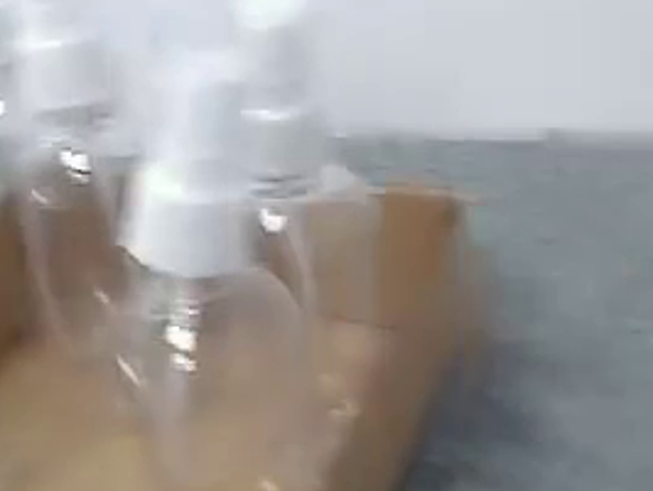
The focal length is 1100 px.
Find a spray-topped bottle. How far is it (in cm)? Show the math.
Location: (77, 150)
Edge pixels: (24, 146), (124, 141)
Size in pixels = √((124 - 24)² + (146 - 141)²) = 100 px
Physical size ≈ 2.9 cm
Distance = focal length × physical size / size in pixels = 1100 × 2.9 / 100 = 31.9 cm
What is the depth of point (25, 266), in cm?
40.1
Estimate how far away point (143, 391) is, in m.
0.378
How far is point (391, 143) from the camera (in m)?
0.507
